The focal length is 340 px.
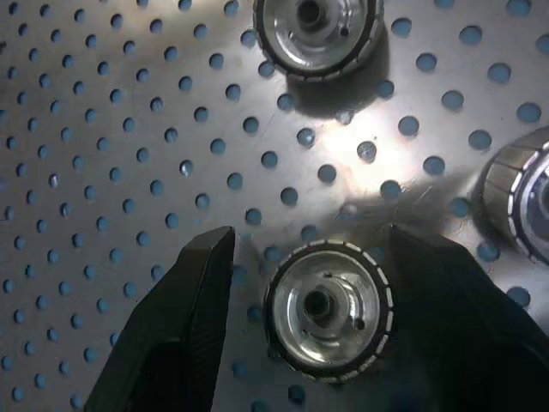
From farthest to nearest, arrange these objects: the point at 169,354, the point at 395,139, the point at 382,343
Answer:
the point at 395,139
the point at 382,343
the point at 169,354

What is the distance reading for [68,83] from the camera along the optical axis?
14.8 centimetres

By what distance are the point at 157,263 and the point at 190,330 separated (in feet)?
0.241

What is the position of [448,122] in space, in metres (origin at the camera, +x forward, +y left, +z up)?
(0.102, -0.054, 0.027)

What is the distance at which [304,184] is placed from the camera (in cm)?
11.5

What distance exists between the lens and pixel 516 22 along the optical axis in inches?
3.85

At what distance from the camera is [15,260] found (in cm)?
15.3

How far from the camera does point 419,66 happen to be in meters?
0.105

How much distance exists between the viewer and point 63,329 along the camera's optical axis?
0.143 meters

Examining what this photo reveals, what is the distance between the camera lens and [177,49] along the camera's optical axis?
132 millimetres

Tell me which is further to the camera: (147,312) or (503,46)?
(503,46)

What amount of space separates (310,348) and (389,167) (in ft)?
0.197

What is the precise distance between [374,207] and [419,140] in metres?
0.025

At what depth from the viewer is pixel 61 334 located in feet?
0.470

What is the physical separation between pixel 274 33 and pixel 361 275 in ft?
0.249

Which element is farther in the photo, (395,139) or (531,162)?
(395,139)

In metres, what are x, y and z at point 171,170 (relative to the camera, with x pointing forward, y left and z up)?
(0.130, 0.039, 0.015)

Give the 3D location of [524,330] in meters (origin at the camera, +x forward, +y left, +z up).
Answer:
(0.060, -0.046, -0.022)

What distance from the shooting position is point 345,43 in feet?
0.319

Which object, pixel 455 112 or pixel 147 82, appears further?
pixel 147 82

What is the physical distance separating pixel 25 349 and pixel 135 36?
5.73 inches

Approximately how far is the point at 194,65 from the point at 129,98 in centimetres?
3.1

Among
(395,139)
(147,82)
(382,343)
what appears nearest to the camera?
(382,343)
